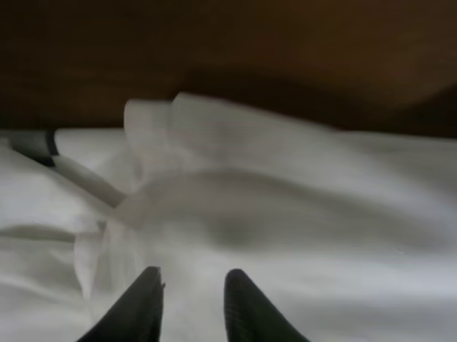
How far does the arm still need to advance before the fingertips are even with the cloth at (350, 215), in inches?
1.6 inches.
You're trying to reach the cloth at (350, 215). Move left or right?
Right.
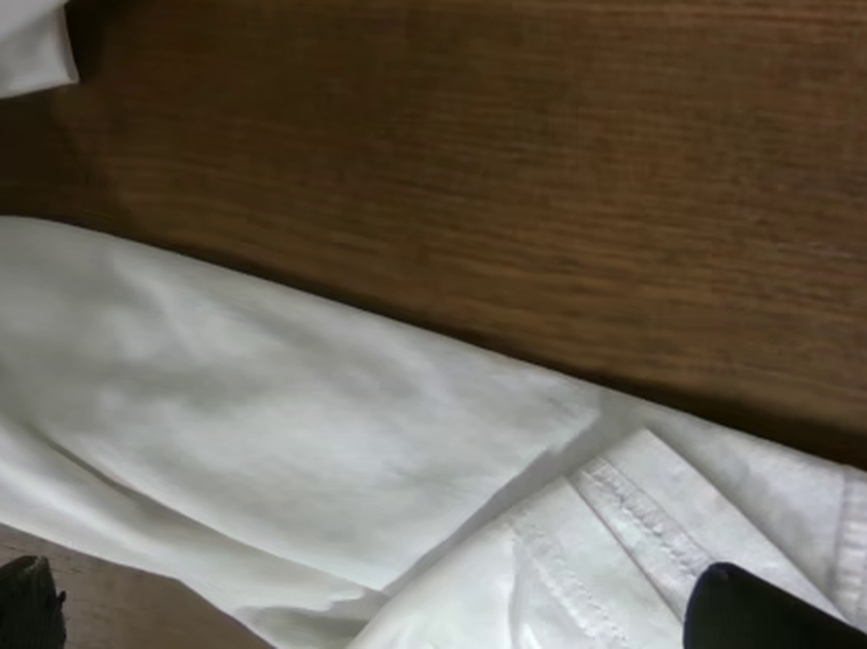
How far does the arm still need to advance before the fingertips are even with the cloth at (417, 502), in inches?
3.5 inches.
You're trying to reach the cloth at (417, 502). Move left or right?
Right.
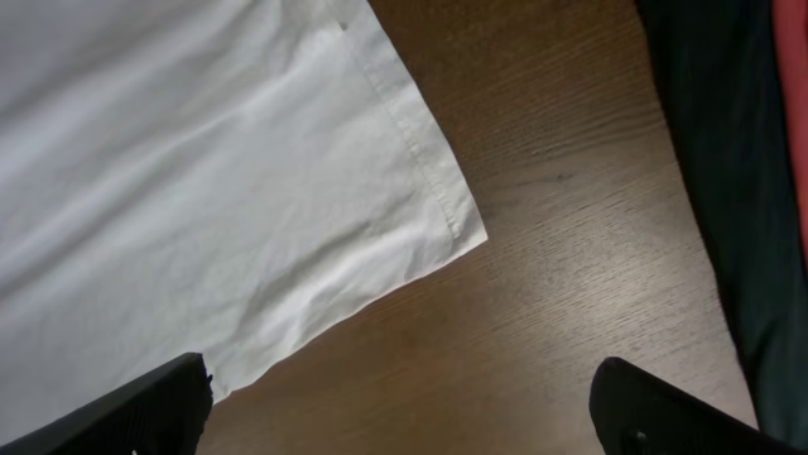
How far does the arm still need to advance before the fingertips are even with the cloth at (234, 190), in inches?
5.7 inches.
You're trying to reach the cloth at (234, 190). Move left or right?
Left.
